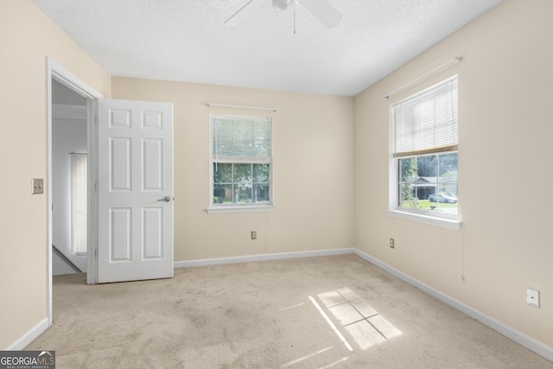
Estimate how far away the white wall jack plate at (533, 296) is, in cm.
178.7
